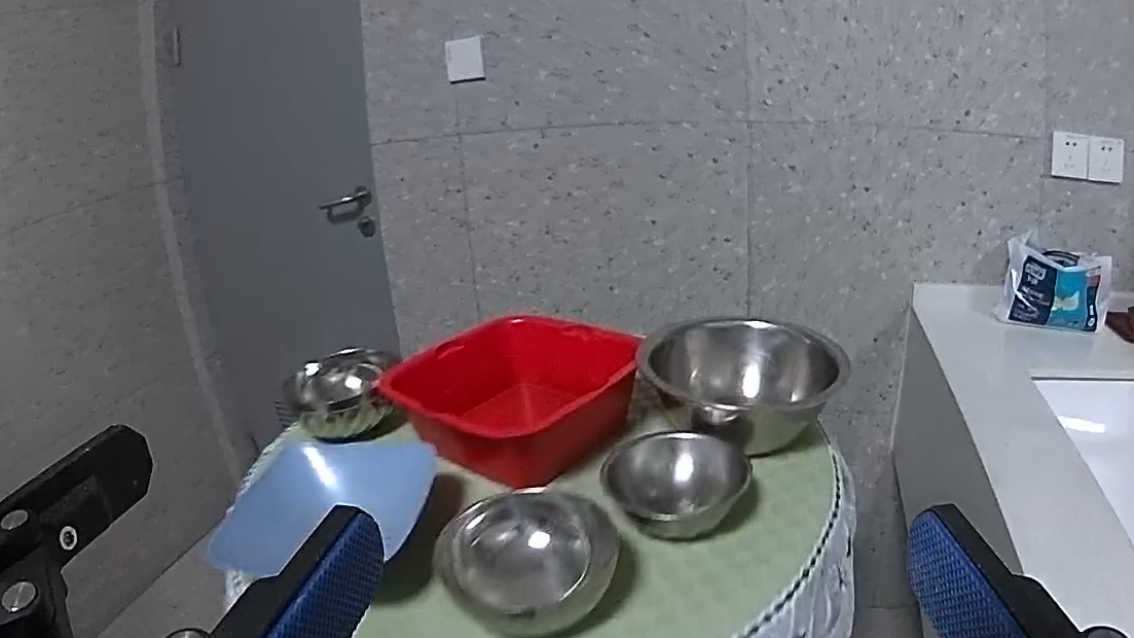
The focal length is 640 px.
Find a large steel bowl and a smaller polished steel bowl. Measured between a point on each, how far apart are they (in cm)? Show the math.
Large steel bowl: at (747, 381), depth ≈ 65.0 cm
Smaller polished steel bowl: at (680, 484), depth ≈ 51.4 cm
Gap in the image plane ≈ 10.5 cm
Depth gap = 65.0 − 51.4 = 13.6 cm
Straight-line distance = √(gap in the image plane² + depth gap²) = √(10.5² + 13.6²) = 17.2 cm
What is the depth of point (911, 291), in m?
1.162
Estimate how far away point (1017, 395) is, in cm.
79.4
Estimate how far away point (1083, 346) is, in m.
0.926
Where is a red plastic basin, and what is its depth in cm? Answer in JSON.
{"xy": [513, 399], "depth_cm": 72.0}
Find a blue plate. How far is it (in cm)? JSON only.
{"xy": [307, 479], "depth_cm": 47.1}
